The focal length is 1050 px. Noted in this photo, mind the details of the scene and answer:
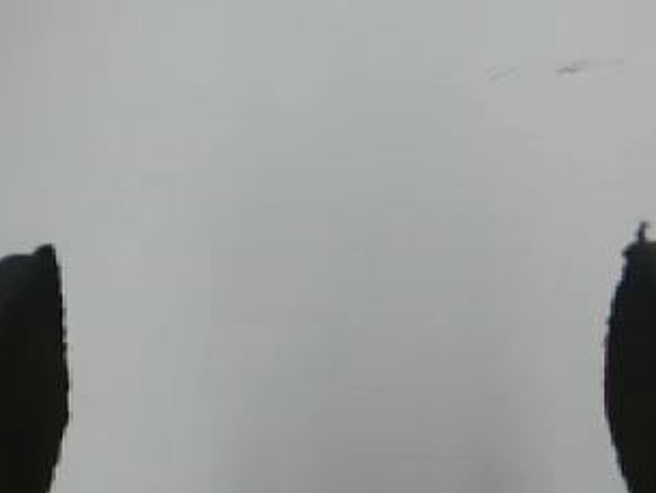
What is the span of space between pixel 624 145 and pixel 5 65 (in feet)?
0.75

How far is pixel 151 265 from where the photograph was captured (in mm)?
352

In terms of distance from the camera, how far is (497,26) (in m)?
0.40

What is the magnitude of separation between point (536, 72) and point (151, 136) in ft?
0.48

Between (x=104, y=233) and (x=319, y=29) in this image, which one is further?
(x=319, y=29)

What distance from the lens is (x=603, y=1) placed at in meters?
0.41

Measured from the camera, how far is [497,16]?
1.324 ft

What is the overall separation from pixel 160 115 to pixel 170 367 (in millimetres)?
94

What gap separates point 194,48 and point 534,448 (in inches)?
7.35

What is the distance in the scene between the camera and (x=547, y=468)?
327 mm

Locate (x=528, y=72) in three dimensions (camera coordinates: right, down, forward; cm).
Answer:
(7.6, -6.5, 39.2)

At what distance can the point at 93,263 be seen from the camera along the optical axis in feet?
1.15

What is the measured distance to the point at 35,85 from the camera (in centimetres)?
38.3

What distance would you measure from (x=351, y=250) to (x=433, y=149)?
50 mm

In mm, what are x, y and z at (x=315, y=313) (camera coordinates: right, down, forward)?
(-4, 21, 346)

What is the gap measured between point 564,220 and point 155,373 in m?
0.15

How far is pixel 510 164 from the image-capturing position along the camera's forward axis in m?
0.37

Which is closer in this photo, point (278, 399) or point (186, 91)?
point (278, 399)

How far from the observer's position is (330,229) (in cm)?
36.0

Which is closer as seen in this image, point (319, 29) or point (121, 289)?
point (121, 289)

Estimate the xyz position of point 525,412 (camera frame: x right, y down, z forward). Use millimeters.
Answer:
(61, 51, 334)
